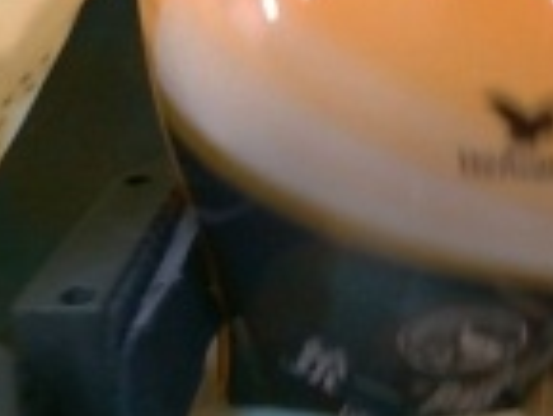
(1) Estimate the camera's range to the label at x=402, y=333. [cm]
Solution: About 7.6 cm.
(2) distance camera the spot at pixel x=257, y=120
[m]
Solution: Somewhere near 0.065 m.
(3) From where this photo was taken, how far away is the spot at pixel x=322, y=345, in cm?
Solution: Around 8.1 cm.
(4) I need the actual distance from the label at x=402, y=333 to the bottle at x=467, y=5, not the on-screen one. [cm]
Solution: Straight line: 3.2 cm.
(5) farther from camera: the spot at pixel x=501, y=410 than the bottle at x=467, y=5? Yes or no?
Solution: yes
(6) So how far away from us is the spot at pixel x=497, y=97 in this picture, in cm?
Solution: Estimated at 6.1 cm.
